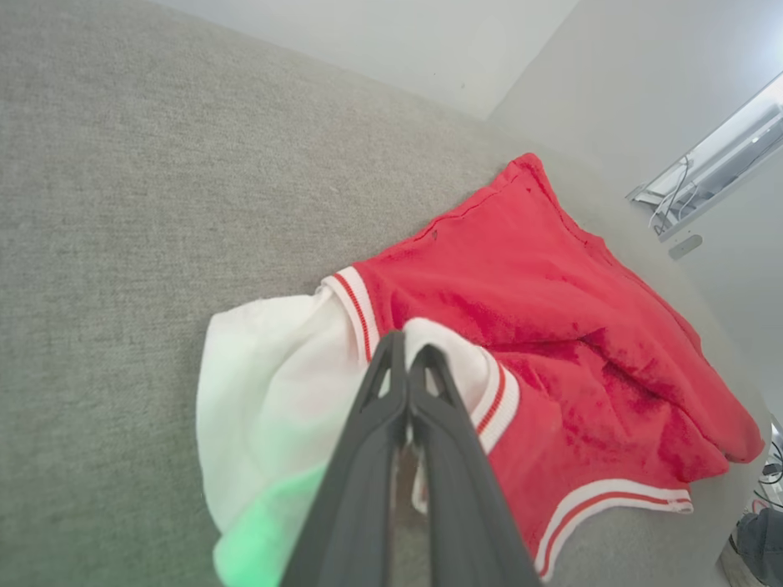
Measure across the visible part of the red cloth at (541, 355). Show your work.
Actual span ≈ 22.4 cm
Opposite edges: (434, 220), (663, 509)
Span in the image = sqrt((663 - 434)^2 + (509 - 220)^2) = 369 px
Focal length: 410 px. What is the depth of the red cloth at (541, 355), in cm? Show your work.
Distance = focal length * actual span / span in the image = 410 * 22.4 / 369 = 24.9 cm
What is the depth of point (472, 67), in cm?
65.8
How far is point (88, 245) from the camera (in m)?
0.14
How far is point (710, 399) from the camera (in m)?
0.31
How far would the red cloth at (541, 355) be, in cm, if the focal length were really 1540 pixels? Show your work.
Distance = focal length * actual span / span in the image = 1540 * 22.4 / 369 = 93.5 cm
